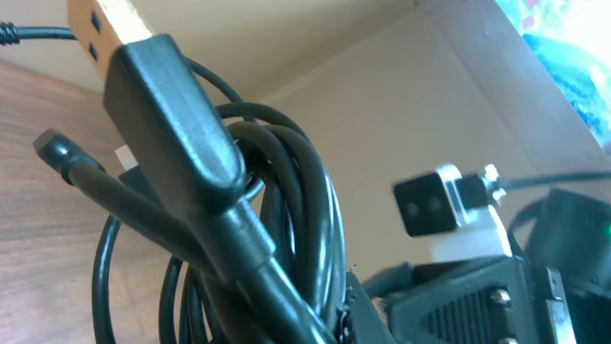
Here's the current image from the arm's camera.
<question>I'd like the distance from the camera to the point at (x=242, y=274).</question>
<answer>0.065 m</answer>
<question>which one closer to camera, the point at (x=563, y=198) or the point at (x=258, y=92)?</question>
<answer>The point at (x=563, y=198)</answer>
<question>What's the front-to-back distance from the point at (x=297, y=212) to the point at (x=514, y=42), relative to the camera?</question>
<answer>0.708 m</answer>
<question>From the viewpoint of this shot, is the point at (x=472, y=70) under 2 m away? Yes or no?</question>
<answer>Yes</answer>
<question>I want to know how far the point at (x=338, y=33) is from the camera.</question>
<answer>0.813 m</answer>
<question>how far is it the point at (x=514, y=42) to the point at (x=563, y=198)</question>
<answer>0.709 m</answer>
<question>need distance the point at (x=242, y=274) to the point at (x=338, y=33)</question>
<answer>0.827 m</answer>
